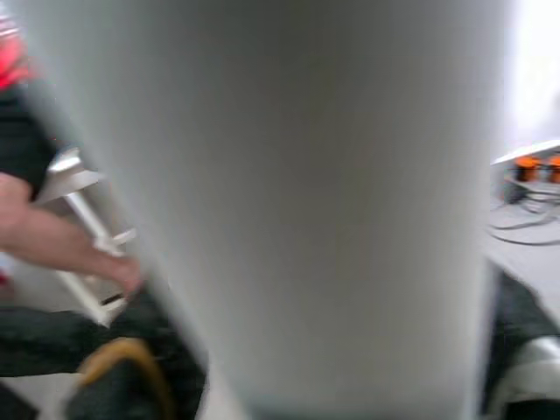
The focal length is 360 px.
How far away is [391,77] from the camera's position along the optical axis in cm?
8.0

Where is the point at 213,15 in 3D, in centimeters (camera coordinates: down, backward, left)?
(-4.0, -7.4, 1.5)

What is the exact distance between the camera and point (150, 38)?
7.8 cm

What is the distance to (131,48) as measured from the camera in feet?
0.260

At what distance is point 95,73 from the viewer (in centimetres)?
8.4

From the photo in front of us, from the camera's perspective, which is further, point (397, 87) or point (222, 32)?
point (397, 87)

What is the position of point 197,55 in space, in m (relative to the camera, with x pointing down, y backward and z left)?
(-0.033, -0.078, 0.019)

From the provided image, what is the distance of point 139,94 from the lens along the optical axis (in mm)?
84

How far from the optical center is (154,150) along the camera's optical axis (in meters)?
0.099

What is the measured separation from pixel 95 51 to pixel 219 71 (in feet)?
0.100

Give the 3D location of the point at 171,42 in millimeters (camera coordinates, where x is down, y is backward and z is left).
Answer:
(-36, -77, 25)

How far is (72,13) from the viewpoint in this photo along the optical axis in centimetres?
7.9

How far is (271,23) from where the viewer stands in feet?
0.244

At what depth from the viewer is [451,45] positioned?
0.266 feet

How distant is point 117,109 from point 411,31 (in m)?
0.072

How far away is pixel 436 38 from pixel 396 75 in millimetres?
12

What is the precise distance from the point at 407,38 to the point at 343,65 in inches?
0.61

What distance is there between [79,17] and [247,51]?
0.130 ft

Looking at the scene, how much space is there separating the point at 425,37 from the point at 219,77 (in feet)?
0.155
